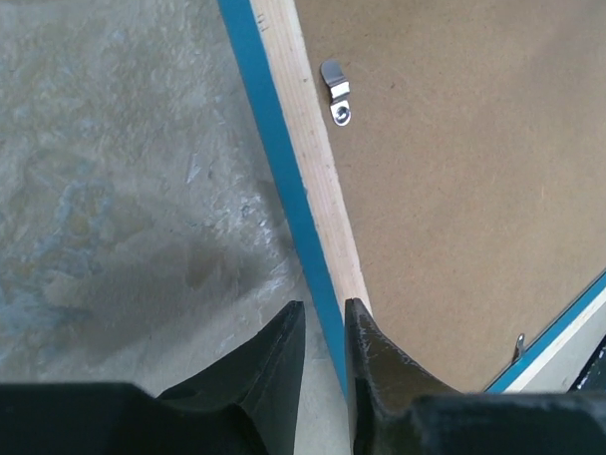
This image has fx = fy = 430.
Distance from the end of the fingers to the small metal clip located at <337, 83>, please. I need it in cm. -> Approx. 7.9 centimetres.
